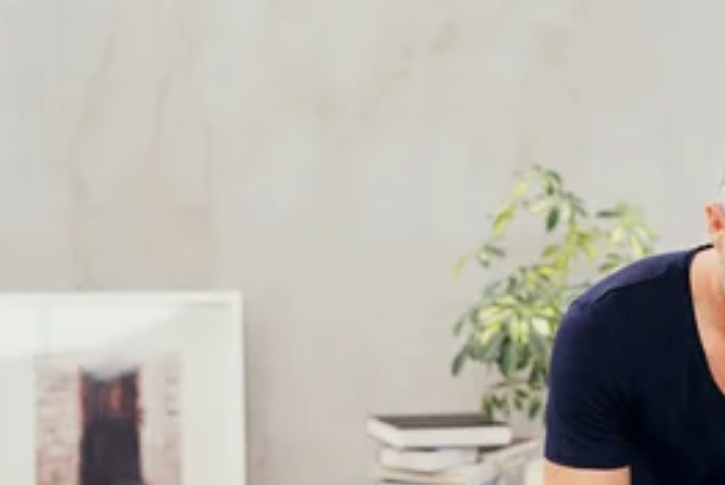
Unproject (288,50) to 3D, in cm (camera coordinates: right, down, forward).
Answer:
(-15, -38, 418)

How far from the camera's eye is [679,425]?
2455 mm

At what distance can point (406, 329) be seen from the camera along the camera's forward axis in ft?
14.0

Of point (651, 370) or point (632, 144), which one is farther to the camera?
point (632, 144)

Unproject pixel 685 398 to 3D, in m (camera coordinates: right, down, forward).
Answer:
(0.38, 0.18, 2.45)

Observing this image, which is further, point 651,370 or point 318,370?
point 318,370

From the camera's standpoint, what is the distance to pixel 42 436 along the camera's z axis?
4017 mm

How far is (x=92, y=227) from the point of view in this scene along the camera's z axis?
4.15 meters

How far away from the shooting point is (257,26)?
417 cm

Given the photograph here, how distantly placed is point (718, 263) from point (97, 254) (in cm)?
192

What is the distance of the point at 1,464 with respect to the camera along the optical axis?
4.00m

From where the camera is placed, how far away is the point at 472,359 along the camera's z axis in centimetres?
394

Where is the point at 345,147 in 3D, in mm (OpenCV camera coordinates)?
(-33, -190, 4209)

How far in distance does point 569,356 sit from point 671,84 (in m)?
1.94

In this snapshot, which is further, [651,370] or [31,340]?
[31,340]

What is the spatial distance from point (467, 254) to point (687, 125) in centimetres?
53

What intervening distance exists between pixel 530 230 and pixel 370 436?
53 cm

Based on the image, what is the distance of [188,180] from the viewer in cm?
417

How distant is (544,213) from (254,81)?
635mm

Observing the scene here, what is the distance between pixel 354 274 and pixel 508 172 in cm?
38

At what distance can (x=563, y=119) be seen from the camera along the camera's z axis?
4271 millimetres
